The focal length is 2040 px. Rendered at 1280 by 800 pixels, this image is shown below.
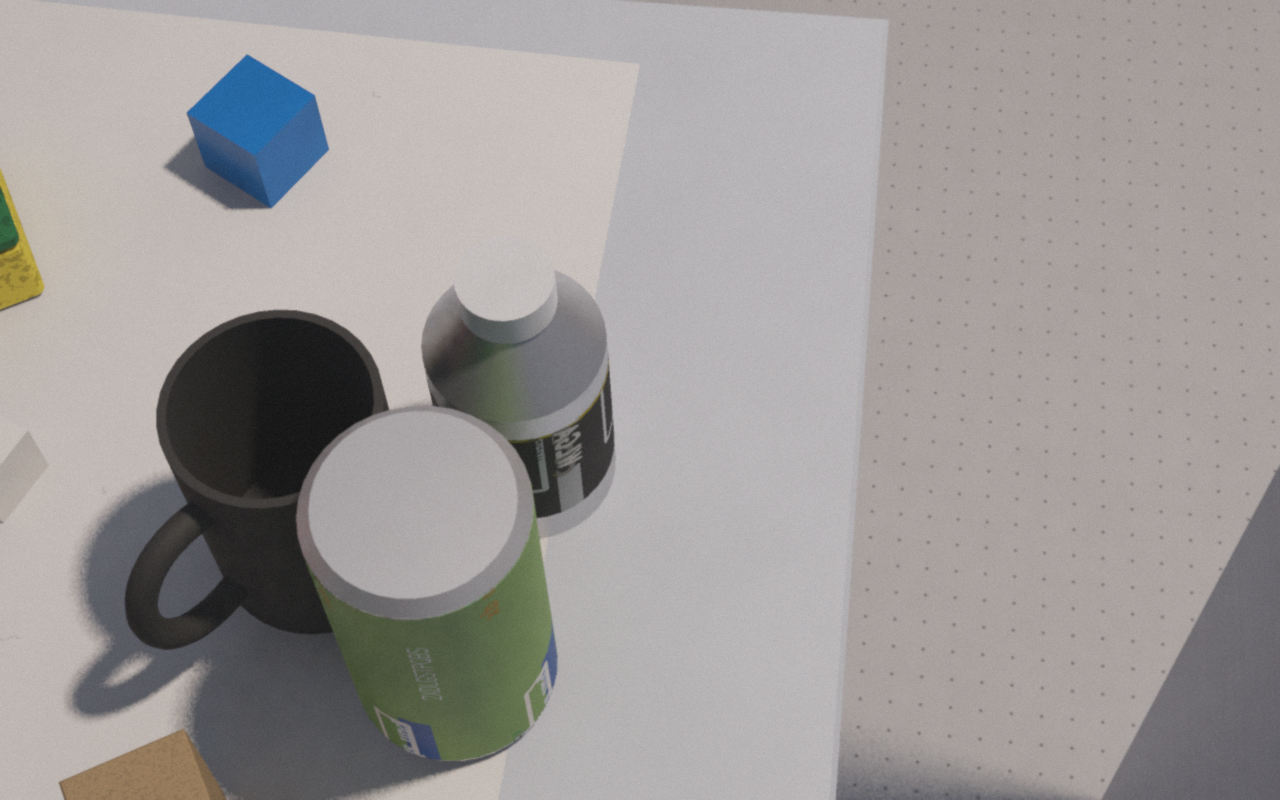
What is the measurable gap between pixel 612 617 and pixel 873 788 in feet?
3.170

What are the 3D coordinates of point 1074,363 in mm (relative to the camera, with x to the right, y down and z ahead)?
(380, -32, 1781)

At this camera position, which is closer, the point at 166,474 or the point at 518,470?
the point at 518,470

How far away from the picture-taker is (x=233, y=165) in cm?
75.4

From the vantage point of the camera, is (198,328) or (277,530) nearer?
(277,530)

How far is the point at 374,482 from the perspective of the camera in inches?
22.32

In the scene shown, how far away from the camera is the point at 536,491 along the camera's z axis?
0.663 metres

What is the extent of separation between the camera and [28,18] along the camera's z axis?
0.811m

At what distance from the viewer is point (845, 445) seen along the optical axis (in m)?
0.708

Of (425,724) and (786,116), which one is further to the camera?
(786,116)

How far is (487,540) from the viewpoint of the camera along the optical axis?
1.828 ft

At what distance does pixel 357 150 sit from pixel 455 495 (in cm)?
25.0

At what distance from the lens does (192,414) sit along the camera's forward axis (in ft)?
2.094

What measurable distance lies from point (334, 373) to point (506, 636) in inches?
4.61

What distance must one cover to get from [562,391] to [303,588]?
0.106m

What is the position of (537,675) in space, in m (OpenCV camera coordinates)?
(-0.032, 0.085, 0.631)

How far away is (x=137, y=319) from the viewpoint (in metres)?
0.740
